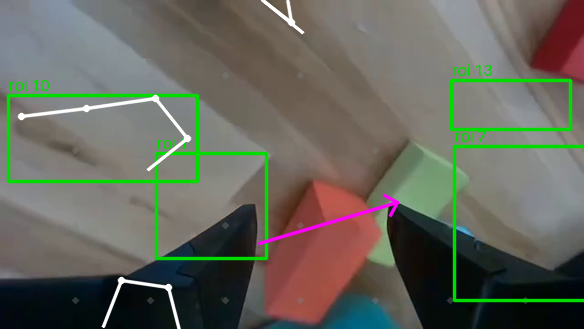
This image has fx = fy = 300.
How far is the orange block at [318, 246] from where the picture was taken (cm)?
Approx. 12.6cm.
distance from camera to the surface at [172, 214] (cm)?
Approx. 14.4cm.
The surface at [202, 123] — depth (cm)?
Approx. 12.5cm.
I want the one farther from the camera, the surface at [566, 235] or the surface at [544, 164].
The surface at [566, 235].
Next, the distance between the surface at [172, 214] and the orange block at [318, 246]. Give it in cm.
Approx. 7.3cm.
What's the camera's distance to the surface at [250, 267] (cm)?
Approx. 9.5cm.
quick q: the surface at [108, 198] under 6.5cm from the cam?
No.
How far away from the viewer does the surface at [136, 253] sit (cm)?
Approx. 15.2cm.
